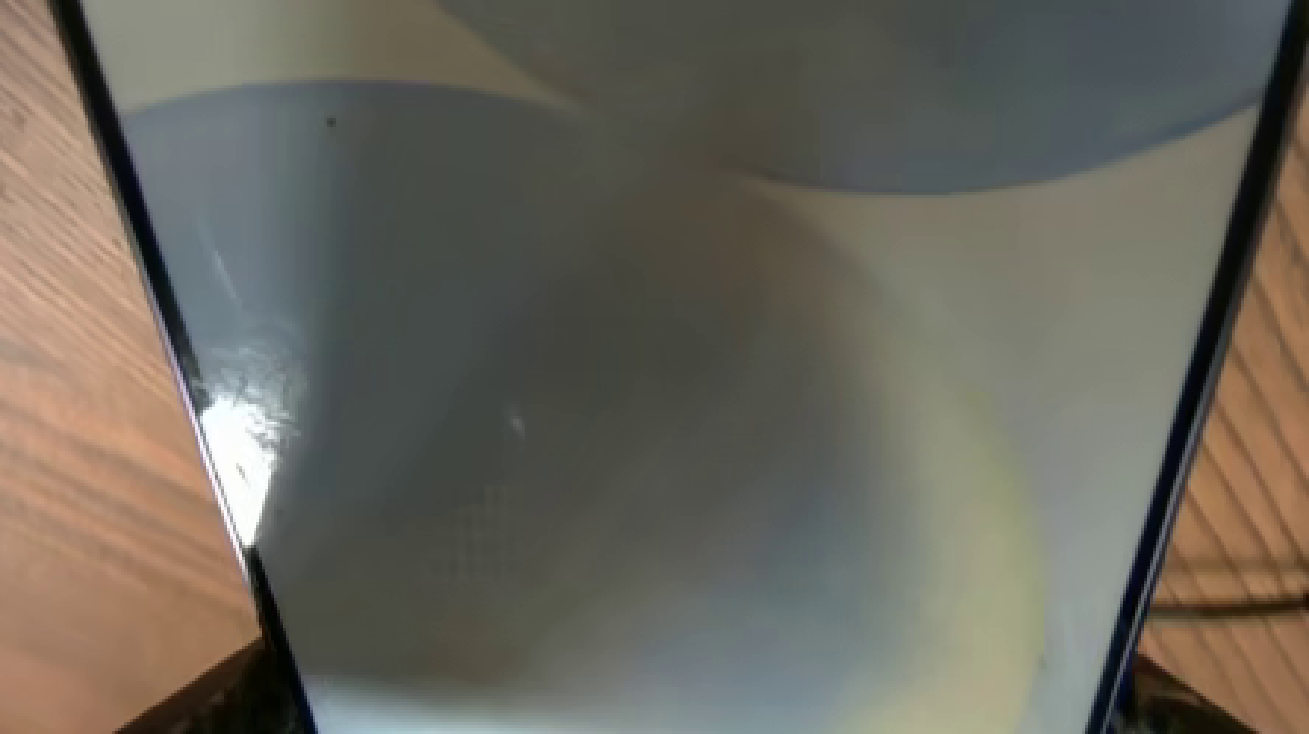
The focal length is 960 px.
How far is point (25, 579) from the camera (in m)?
0.25
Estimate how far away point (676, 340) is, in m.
0.07
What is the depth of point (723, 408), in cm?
6.7
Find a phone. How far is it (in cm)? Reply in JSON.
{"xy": [691, 160], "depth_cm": 5.9}
